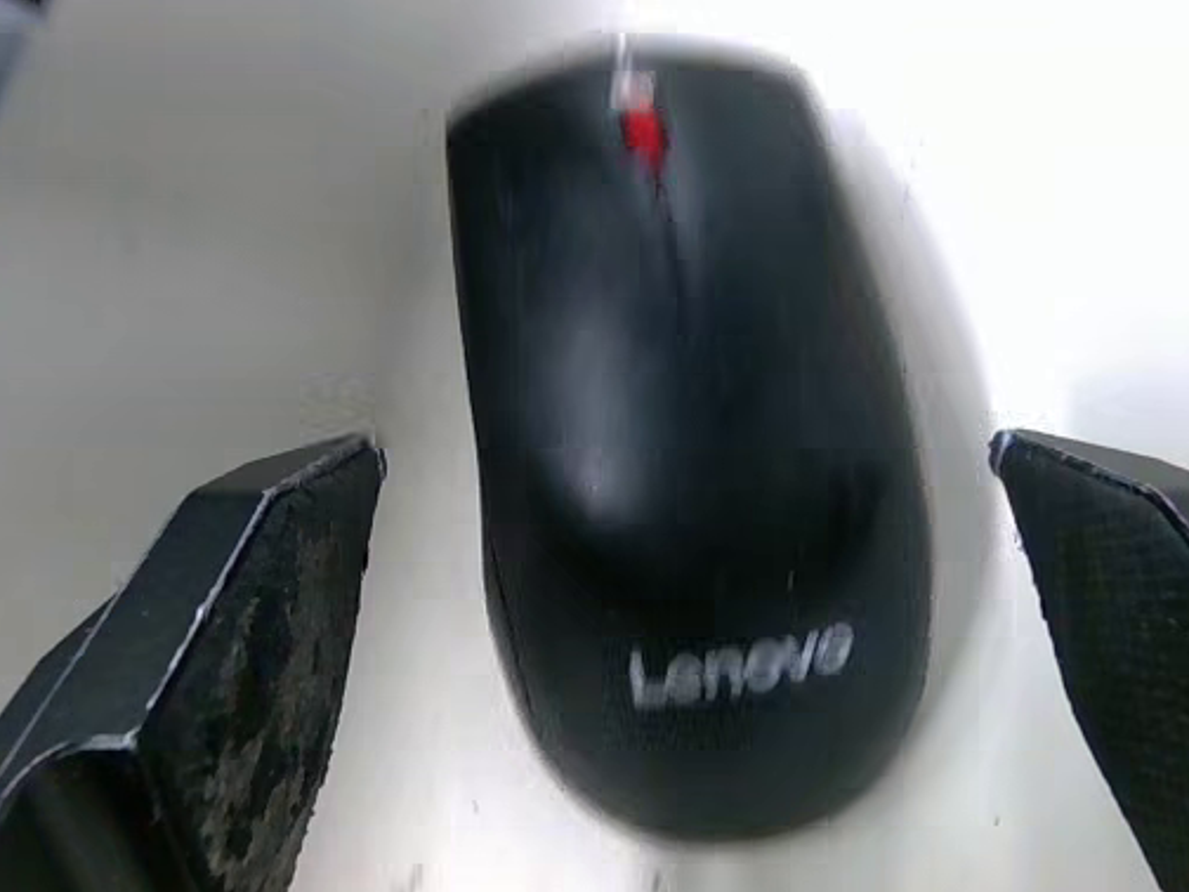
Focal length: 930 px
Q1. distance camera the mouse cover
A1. 4.2 inches

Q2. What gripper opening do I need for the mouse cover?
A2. 2.2 inches

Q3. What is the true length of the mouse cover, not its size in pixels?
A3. 4.1 inches

